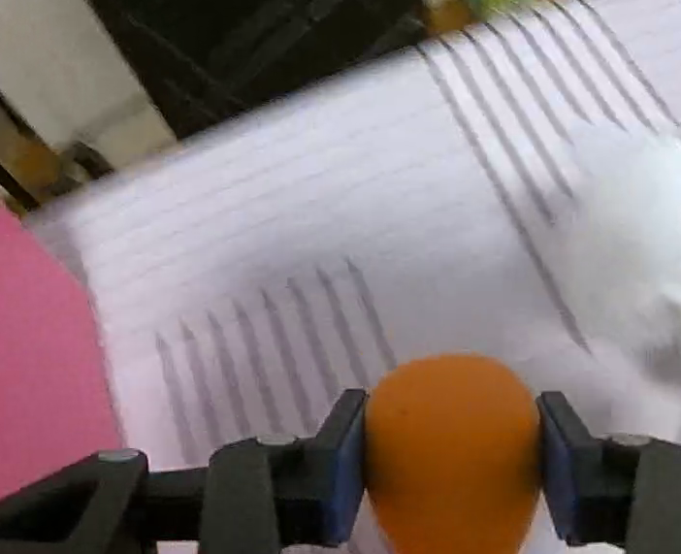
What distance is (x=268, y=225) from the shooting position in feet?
0.848

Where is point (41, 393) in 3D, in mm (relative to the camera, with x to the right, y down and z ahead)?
(-85, 33, 191)

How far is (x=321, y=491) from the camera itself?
0.362 ft

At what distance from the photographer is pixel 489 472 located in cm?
13.0

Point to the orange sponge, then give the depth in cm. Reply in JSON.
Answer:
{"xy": [450, 486], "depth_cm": 13.0}

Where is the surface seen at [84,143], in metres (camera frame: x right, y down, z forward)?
(-0.403, -0.202, 1.070)

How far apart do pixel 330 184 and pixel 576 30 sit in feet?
0.386

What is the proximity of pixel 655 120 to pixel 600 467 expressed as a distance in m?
0.175

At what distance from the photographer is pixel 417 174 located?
0.832 ft

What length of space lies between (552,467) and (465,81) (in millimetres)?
182

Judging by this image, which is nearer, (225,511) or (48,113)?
(225,511)

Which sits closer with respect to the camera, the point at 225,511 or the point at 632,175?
the point at 225,511

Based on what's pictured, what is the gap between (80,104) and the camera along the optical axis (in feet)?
3.291

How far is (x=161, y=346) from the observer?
0.809 ft

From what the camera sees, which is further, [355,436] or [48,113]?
[48,113]

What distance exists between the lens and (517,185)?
0.242 metres

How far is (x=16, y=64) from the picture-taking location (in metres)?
0.897

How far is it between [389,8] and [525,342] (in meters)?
0.677
